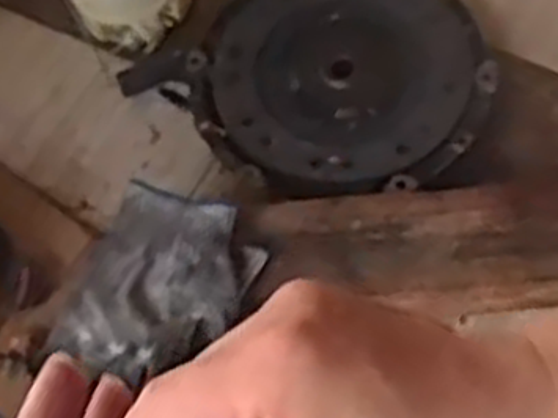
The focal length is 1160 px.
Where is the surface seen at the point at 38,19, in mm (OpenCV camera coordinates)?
(-220, -173, 1107)

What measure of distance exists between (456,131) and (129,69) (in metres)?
0.289

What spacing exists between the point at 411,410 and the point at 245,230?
58.5 centimetres

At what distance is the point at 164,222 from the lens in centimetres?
86.7

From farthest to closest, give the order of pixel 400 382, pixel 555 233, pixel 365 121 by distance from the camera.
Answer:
pixel 365 121 → pixel 555 233 → pixel 400 382

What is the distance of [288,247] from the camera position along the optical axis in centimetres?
86.6

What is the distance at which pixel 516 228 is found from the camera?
0.864m

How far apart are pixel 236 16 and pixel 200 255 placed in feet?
0.856

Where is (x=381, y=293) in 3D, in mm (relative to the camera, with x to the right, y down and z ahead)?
(76, 62, 856)

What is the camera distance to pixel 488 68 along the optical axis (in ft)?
3.187

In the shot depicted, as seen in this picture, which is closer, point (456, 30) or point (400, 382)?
point (400, 382)

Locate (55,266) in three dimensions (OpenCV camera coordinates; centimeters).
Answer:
(-18.2, 4.8, 96.7)

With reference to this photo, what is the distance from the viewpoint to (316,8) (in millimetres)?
1011

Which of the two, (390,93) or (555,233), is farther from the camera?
(390,93)

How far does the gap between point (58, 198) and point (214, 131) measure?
0.487 ft

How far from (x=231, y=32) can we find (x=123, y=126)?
12.6 centimetres

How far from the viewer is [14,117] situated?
1.059 m

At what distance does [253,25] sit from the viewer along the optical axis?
39.58 inches

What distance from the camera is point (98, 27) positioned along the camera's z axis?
3.451 ft

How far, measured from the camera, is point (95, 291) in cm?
86.7

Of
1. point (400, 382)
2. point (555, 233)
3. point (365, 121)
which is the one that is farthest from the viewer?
point (365, 121)

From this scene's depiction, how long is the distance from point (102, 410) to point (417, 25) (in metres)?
0.690

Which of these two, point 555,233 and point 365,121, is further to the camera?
point 365,121
